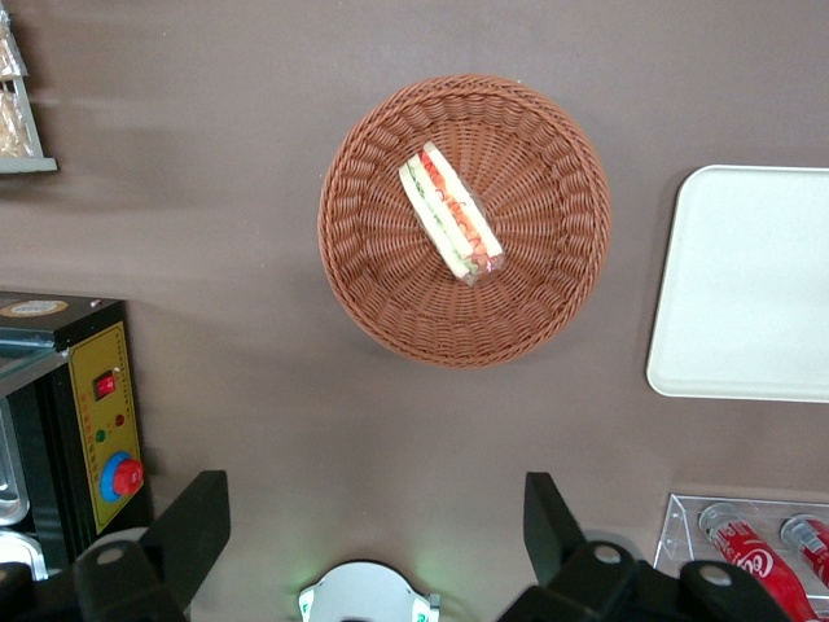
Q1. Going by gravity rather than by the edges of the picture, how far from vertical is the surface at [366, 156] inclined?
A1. about 29°

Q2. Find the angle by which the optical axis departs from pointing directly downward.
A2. about 17°

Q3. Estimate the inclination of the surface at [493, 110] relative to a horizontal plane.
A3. about 64°

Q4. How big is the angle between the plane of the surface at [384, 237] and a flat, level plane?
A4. about 2°

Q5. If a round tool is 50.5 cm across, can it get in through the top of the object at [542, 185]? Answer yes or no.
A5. no

